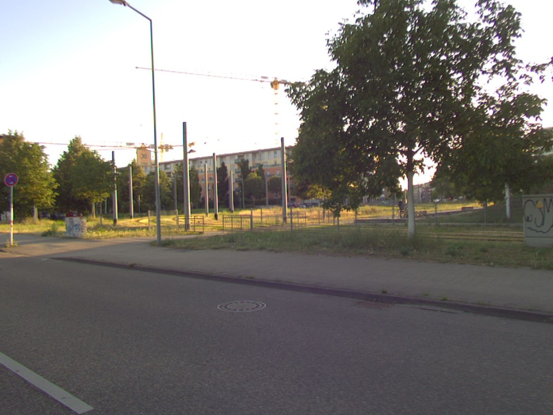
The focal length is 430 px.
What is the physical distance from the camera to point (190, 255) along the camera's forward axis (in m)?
12.9

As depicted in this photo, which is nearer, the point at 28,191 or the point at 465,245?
the point at 465,245

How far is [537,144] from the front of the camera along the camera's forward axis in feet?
36.7

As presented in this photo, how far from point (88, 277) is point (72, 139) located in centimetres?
5575

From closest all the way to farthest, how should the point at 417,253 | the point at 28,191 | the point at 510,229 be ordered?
1. the point at 417,253
2. the point at 510,229
3. the point at 28,191

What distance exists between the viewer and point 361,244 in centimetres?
1330

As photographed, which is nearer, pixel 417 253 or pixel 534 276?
pixel 534 276

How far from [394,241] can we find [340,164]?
310 centimetres

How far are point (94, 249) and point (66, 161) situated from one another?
48.2 meters

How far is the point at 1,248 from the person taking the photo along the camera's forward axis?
60.5 ft

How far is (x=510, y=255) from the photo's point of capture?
10500 millimetres

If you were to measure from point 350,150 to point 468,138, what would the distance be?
346 cm

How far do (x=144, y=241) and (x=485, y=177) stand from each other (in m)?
13.8

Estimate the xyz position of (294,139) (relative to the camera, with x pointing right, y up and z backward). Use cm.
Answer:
(173, 618, -3966)

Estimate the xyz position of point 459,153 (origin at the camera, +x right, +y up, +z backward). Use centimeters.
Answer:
(491, 141, -1139)

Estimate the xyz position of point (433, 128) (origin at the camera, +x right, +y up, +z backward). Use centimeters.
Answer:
(437, 214, -1182)

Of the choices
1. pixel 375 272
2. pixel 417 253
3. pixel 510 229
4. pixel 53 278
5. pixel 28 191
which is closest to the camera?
pixel 375 272

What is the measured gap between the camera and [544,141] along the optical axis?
1044 centimetres

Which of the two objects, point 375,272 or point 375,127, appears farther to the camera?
point 375,127

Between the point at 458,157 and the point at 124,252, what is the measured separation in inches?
432

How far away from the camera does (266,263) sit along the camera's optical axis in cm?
1084

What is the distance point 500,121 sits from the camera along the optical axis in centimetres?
1065

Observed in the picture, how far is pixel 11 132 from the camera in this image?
166ft
